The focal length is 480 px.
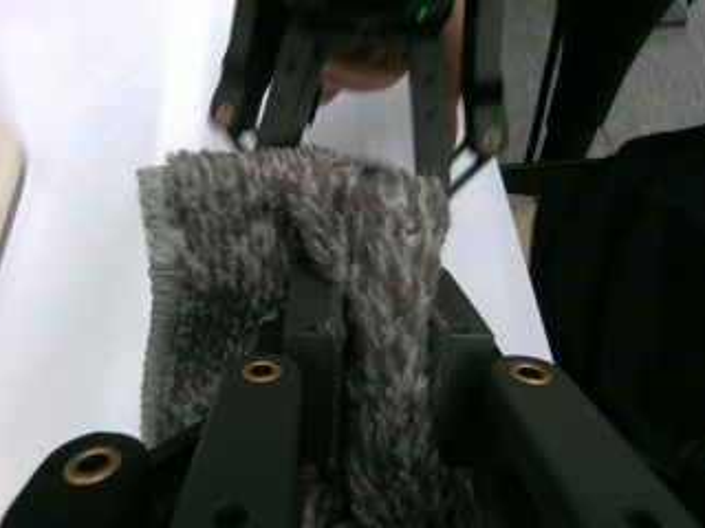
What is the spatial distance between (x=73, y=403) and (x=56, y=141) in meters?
0.173

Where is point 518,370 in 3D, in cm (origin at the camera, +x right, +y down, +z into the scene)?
(2.6, 1.6, 7.5)

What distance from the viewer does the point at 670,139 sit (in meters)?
0.428

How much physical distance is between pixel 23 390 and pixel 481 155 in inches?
10.12

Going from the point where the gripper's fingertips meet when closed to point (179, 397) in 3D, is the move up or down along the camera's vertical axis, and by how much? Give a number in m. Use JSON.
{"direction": "down", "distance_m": 0.022}

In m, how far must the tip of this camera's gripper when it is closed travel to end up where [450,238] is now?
0.173

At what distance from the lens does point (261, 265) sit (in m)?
0.098

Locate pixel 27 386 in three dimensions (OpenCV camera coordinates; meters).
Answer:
(-0.175, 0.066, 0.246)

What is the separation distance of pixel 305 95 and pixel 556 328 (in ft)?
0.902

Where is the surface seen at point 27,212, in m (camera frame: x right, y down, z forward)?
(-0.202, -0.032, 0.284)

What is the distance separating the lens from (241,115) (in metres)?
0.153

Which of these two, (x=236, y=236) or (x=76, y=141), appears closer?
(x=236, y=236)

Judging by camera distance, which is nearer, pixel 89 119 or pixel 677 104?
pixel 89 119

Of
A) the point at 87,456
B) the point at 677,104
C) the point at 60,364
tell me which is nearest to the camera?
the point at 87,456

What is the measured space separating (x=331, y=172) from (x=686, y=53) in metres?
1.442

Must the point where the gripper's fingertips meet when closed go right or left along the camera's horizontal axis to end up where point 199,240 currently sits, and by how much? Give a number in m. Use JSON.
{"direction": "left", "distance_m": 0.033}

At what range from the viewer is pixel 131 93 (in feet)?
1.039

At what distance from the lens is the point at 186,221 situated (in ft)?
0.305

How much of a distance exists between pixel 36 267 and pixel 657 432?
15.42 inches

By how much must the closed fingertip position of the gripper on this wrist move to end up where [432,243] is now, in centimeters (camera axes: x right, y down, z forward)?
(1.1, -1.1, -3.0)

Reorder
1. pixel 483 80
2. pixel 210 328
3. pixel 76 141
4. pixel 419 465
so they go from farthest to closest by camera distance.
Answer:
pixel 76 141 > pixel 483 80 > pixel 210 328 > pixel 419 465

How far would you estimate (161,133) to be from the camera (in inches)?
12.01

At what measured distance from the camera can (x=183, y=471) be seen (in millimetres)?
67

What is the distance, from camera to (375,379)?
0.263ft

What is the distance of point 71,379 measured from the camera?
0.247 metres

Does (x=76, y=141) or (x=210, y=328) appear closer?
(x=210, y=328)

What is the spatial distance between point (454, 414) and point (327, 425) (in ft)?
0.070
